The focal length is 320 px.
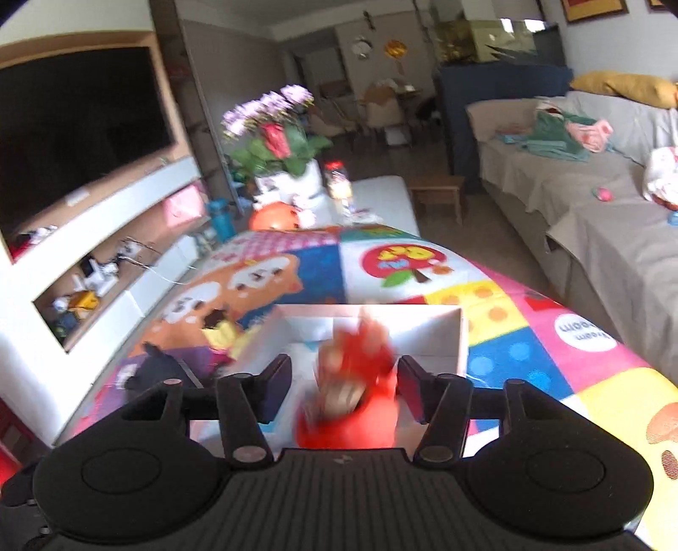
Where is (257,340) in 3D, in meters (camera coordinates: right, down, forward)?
(-0.084, 0.054, 0.301)

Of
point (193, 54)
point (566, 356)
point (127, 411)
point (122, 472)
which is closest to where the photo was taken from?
point (122, 472)

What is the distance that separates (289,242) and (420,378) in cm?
52.9

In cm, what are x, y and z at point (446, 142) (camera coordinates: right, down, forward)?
(75.7, -105.0, 205.0)

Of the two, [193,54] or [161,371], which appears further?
[193,54]

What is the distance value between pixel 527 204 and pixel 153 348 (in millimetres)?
1279

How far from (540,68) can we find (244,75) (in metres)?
3.406

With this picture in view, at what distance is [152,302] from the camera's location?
1742 millimetres

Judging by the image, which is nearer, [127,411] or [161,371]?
[127,411]

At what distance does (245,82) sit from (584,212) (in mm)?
4031

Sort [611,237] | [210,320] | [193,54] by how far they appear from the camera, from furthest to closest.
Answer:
[193,54] > [611,237] > [210,320]

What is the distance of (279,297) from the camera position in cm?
45.6

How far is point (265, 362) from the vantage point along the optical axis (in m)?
0.302

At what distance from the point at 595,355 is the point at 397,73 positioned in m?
5.309

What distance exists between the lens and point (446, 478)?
1.88 inches

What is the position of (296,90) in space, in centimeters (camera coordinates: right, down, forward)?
(-17.5, -73.8, 101.7)

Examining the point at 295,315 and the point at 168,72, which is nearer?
the point at 295,315

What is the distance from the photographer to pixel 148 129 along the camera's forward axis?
1.794 meters

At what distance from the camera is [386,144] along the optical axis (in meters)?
3.872

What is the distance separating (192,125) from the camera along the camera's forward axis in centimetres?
224.6

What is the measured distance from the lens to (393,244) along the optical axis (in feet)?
1.729

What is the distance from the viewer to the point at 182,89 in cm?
208.0

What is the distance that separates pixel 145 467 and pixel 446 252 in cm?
49.5
